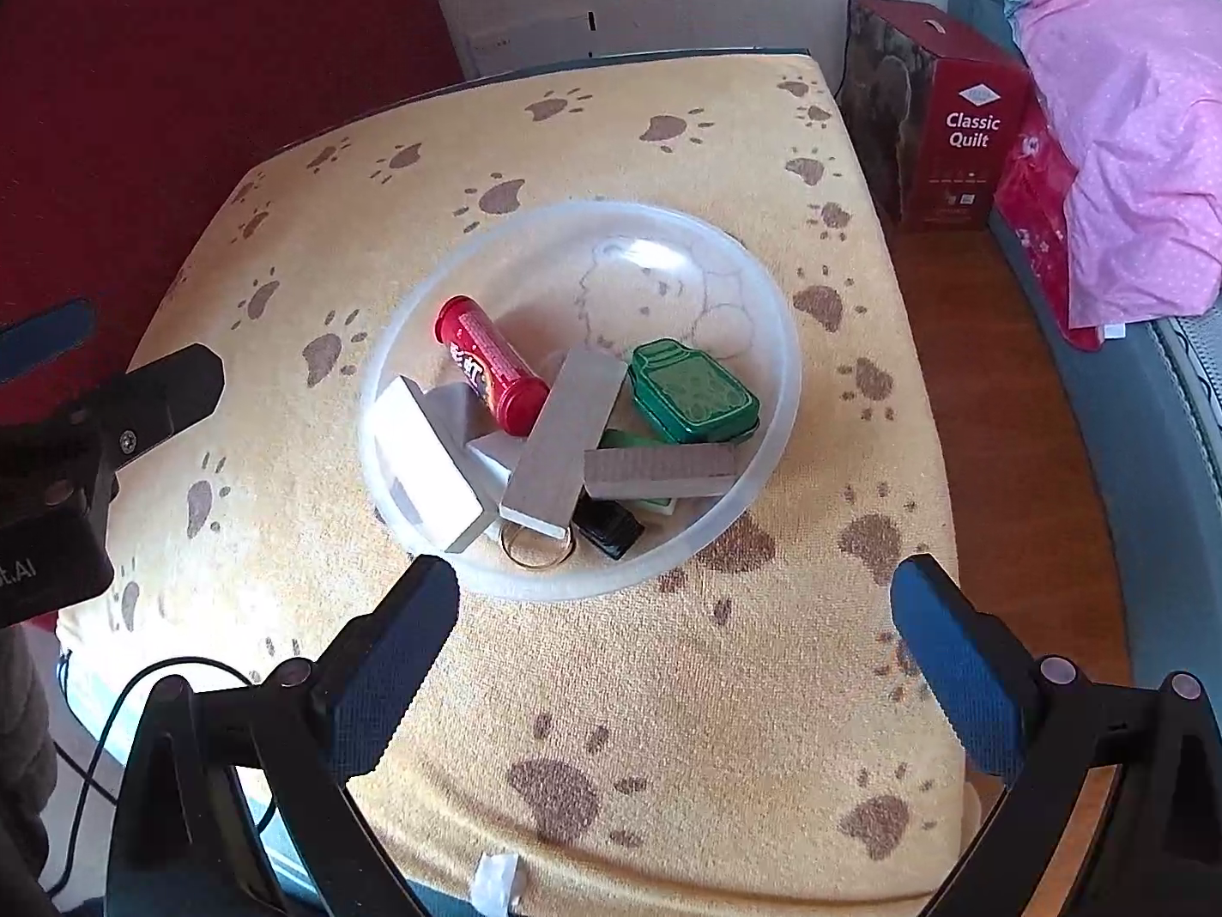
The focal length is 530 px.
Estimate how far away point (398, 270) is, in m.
0.343
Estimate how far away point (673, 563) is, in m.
0.197
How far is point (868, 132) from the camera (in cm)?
128.1
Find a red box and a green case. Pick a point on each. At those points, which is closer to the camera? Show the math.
Red box: pixel (934, 100), depth ≈ 93.8 cm
Green case: pixel (691, 399), depth ≈ 23.0 cm
Comparison: 23.0 < 93.8
Answer: green case
